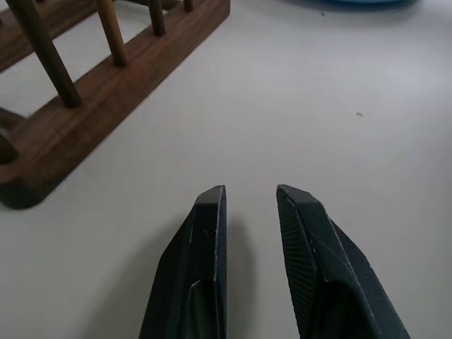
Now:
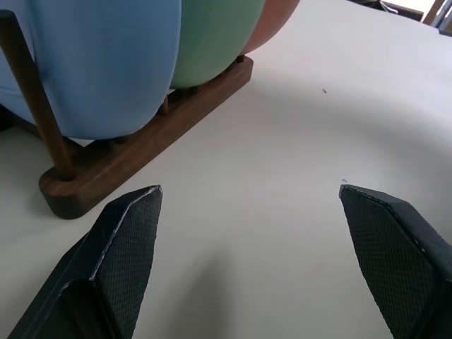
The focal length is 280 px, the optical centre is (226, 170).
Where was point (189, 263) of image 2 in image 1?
hidden
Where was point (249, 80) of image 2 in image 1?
[229, 14]
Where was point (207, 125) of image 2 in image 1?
[182, 73]
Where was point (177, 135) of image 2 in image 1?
[147, 90]
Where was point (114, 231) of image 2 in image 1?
on the gripper
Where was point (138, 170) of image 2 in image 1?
[102, 138]
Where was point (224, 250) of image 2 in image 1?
hidden
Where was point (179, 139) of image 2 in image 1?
[149, 94]
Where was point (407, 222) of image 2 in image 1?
on the gripper
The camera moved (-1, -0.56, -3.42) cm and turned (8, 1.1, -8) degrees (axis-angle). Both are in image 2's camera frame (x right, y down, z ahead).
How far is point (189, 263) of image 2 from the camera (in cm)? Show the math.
Match in image 1: hidden, so can't triangulate
Estimated depth ≈ 13.9 cm
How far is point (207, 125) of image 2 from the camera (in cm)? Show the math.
Match in image 1: (182, 73)
Lens distortion: small
Without the rotation = (182, 73) rotated by (-8, -1.1, 8) degrees = (189, 109)
Disparity in x = 189 - 207 = -18 px
Pixels from centre = 189 - 226 = -37 px
Depth = (focal length · move right - pixels from centre · move ahead) / disparity = (280 · (-1) - (-37) · (-3.42)) / (-18) = (-280 - 126.54) / (-18) = -406.54 / (-18) = 22.6 cm
